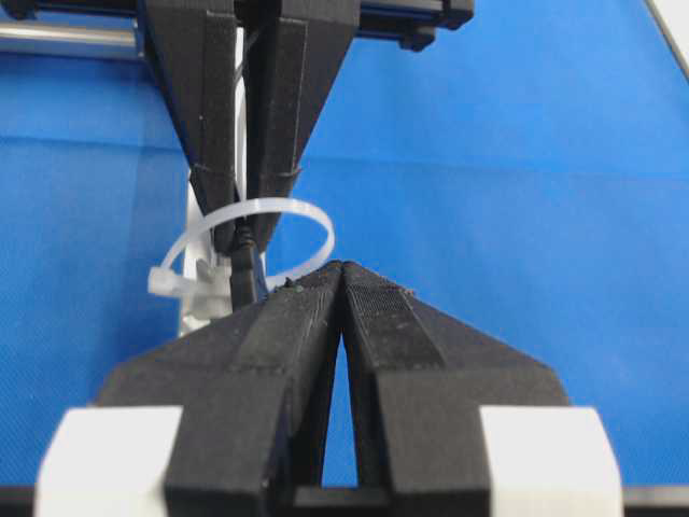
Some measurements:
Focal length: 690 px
more distant: the spot at (454,419) or the spot at (353,252) ... spot at (353,252)
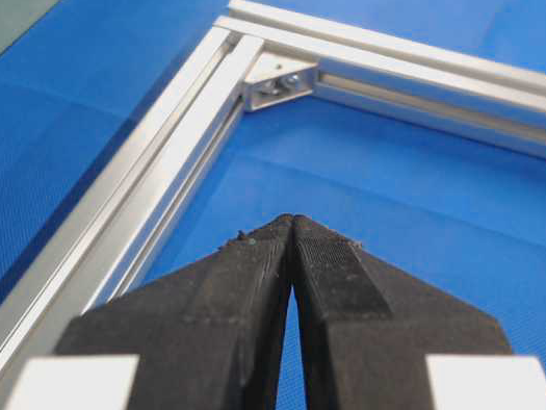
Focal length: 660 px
more distant: the spot at (424,349) or the spot at (93,4) ... spot at (93,4)
